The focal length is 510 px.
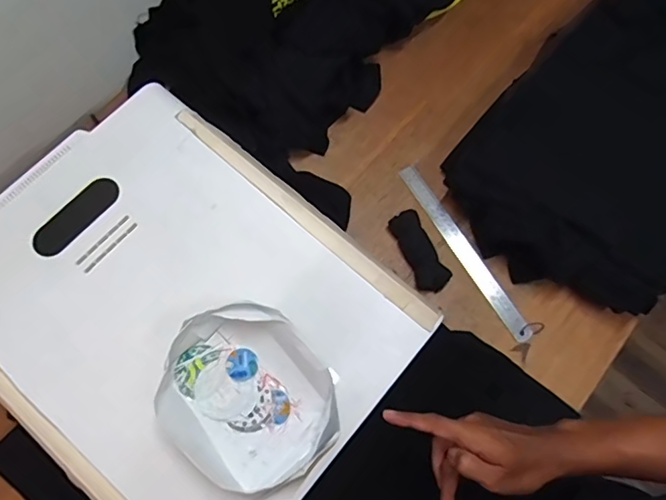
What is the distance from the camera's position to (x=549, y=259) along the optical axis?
73.5 centimetres

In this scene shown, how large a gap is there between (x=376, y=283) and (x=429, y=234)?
0.775 ft

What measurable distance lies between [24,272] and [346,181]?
1.558ft

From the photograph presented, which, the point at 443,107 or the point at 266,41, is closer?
the point at 266,41

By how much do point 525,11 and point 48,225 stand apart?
0.92 m

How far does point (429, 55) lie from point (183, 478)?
79.4 centimetres

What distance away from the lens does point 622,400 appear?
4.929 ft

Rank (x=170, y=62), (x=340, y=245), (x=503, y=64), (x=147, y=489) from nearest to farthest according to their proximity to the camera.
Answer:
(x=147, y=489)
(x=340, y=245)
(x=170, y=62)
(x=503, y=64)

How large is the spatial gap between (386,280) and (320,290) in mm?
81

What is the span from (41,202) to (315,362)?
40.2cm

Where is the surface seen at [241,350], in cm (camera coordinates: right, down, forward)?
(-10.4, 11.4, 57.7)

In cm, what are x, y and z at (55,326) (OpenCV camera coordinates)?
(-32.0, 8.9, 58.9)

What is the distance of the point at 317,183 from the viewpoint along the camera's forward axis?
825 mm

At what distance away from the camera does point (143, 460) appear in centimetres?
54.5

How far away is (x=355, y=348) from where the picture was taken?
22.96 inches

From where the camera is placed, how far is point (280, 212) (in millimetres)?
635

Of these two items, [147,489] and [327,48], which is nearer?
[147,489]

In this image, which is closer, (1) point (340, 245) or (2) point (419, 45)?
(1) point (340, 245)

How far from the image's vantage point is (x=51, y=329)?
58.8 cm

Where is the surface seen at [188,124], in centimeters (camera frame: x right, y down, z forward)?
(-19.2, -16.7, 67.9)

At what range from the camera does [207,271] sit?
61.5 centimetres

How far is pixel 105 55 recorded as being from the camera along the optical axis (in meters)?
0.87

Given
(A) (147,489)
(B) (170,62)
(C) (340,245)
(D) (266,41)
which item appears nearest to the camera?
(A) (147,489)
